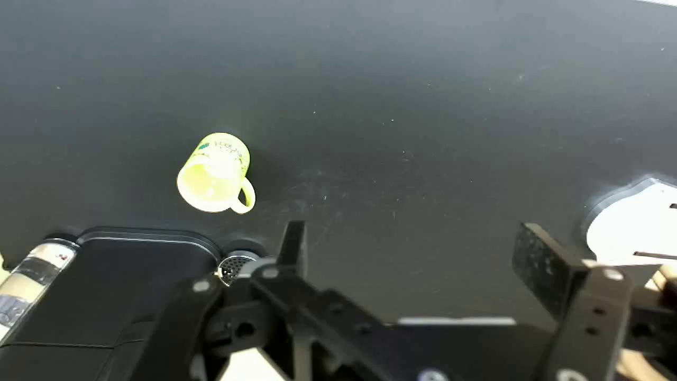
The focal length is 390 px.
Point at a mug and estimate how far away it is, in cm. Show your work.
Position in the image: (212, 180)
Opposite edges: (216, 133), (216, 211)
Span in pixels = 211 - 133 = 78 px
Physical span ~ 12.3 cm
Distance from the camera = focal length * physical span / span in pixels = 390 * 12.3 / 78 = 61.5 cm
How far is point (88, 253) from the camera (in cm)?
69.5
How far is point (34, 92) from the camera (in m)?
0.575
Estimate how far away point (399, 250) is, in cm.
75.8
